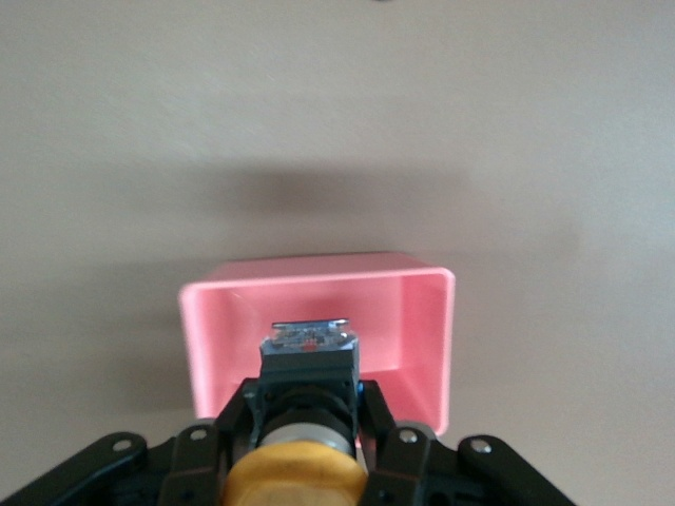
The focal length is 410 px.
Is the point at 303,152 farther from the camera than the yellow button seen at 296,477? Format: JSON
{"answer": true}
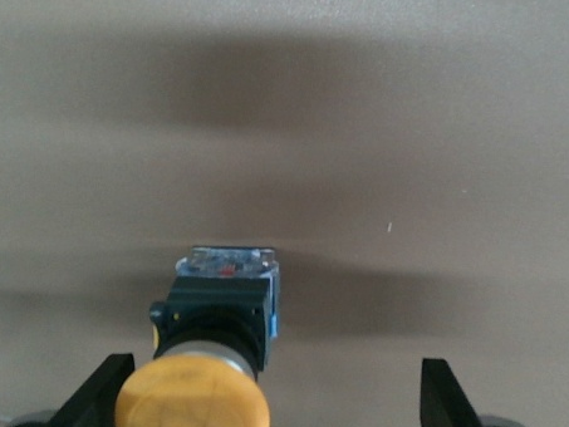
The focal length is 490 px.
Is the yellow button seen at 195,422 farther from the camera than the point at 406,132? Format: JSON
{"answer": false}
